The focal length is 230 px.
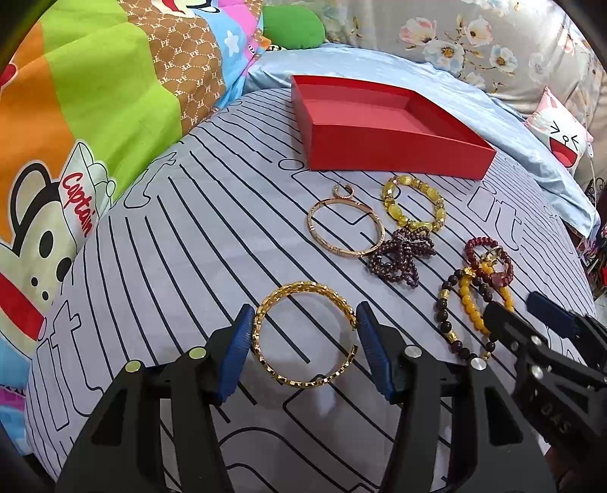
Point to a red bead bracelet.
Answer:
(489, 255)

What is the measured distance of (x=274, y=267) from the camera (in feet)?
0.496

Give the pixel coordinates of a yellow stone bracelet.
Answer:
[413,208]

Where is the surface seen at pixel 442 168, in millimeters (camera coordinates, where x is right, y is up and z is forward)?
(156, 88, 217)

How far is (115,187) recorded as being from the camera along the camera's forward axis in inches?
7.61

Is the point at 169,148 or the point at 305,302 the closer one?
the point at 305,302

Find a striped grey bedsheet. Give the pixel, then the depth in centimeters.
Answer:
[182,242], 15.7 centimeters

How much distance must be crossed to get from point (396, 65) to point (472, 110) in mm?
481

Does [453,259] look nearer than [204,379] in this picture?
No

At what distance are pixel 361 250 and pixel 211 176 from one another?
0.499 ft

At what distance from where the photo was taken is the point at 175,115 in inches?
9.47

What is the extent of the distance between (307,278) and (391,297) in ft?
0.185

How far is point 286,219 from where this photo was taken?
0.176 metres

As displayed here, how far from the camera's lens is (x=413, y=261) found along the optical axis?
0.160 m

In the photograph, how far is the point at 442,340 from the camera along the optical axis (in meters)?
0.123

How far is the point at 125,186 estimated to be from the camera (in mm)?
201

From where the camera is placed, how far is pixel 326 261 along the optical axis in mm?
156

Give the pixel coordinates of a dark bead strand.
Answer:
[445,315]

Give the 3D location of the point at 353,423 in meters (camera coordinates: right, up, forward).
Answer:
(0.026, -0.092, 0.094)

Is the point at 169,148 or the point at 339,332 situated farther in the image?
the point at 169,148

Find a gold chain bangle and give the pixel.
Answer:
(305, 338)

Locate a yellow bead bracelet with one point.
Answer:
(470,304)

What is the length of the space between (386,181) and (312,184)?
0.249 ft
